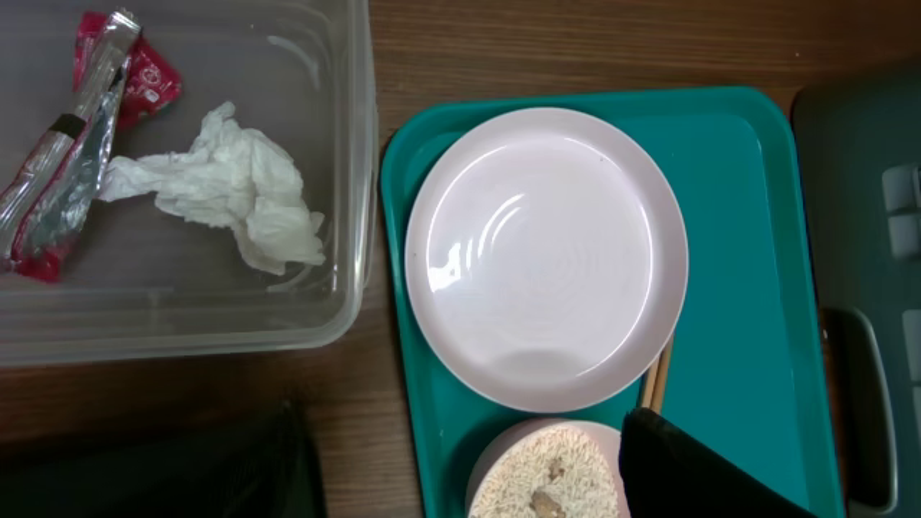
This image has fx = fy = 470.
Q: What's the left/right, up/down, in/out move that gets the jaws onto the brown food scrap at (538, 497) in millimetres? Use signs: + is left and down and forward.
A: (-47, 183, 121)
Q: State whether the teal tray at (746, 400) appears left or right of the gripper.
A: right
Q: How much approach distance remains between the fingertips and the white tissue in millimetres?
A: 148
Q: how much do we translate the arm in the plane normal to the approach direction to target the white tissue
I need it in millimetres. Positive means left and down.
A: (113, -5)
Q: How deep is the teal tray relative to the fingertips, in the gripper's pointing direction in millimetres?
A: 191
Q: Left of the end effector or right of it, where's the white plate at (549, 242)?
A: right
